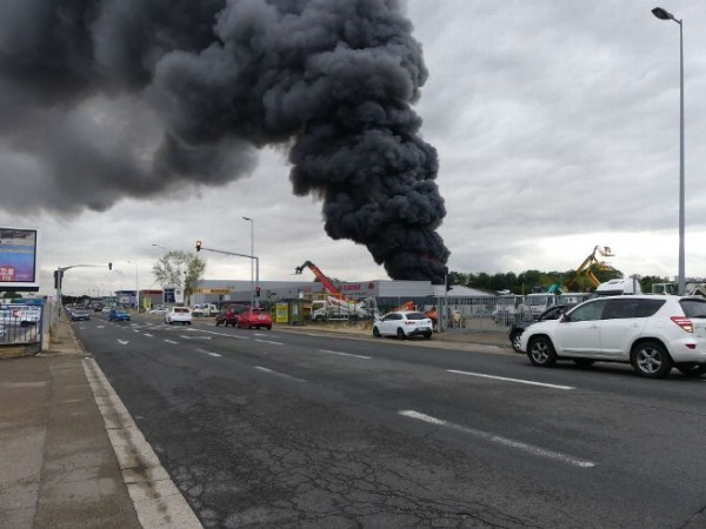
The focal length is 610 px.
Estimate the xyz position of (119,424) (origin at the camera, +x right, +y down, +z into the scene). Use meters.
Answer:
(-2.85, 1.96, 7.46)

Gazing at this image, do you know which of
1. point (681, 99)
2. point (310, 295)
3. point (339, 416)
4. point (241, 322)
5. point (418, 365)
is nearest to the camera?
point (339, 416)

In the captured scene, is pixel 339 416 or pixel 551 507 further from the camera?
pixel 339 416

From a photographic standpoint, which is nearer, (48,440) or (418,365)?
(48,440)

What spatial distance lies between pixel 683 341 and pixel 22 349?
1709 centimetres

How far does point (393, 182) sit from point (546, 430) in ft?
144

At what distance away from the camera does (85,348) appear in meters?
21.4

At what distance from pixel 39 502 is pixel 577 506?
3.90 metres

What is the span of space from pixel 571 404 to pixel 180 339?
2010 cm

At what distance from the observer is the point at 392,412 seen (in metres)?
7.93

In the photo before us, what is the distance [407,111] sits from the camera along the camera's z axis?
168 ft

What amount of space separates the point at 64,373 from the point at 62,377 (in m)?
0.97

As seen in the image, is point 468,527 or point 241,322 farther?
point 241,322

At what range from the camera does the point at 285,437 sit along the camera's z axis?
661 cm

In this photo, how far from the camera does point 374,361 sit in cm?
1502

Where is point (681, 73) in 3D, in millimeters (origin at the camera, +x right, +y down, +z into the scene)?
(9878, -5743, 18344)

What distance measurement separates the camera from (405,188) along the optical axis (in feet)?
164

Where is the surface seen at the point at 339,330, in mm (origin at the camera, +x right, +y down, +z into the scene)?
(-776, 3813, 35031)

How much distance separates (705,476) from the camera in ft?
16.0

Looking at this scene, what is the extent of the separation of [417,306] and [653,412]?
29.3m

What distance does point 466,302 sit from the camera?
26.2m

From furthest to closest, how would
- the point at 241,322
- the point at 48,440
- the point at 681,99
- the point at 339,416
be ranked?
the point at 241,322 > the point at 681,99 > the point at 339,416 > the point at 48,440

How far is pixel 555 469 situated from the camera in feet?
16.8
